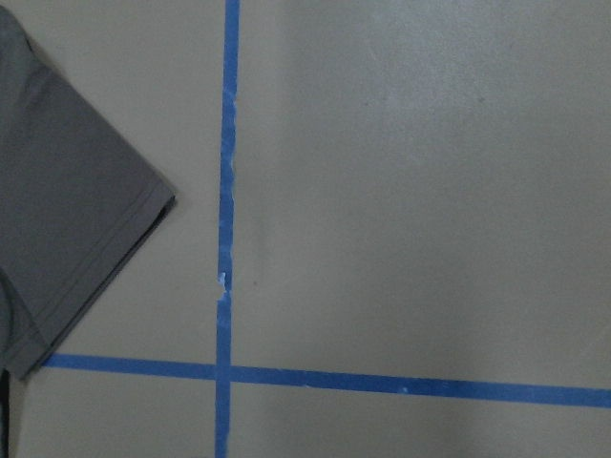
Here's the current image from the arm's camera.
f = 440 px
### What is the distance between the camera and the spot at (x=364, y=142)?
It's about 27.0 cm away.

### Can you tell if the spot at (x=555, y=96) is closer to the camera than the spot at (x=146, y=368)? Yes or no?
yes

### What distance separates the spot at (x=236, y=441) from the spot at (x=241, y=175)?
Close to 16.8 cm.

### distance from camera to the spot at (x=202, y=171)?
It's about 29.2 cm away.

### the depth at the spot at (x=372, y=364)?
Depth: 26.1 cm.

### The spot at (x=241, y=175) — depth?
28.6 cm.

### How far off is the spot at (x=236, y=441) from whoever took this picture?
Somewhere near 27.6 cm.

